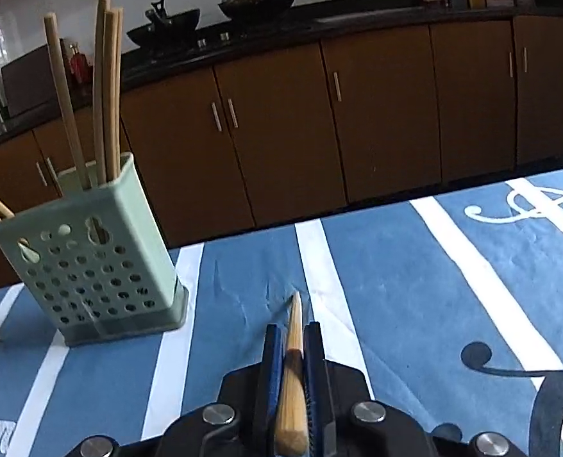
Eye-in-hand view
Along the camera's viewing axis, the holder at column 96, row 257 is 0.29 m out.
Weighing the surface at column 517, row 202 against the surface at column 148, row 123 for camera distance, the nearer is the surface at column 517, row 202.
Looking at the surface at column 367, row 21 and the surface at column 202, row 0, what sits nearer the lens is the surface at column 367, row 21.
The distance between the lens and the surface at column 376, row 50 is 1.29 m.
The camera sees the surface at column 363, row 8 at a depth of 1.69 m.
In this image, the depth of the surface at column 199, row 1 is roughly 1.64 m.
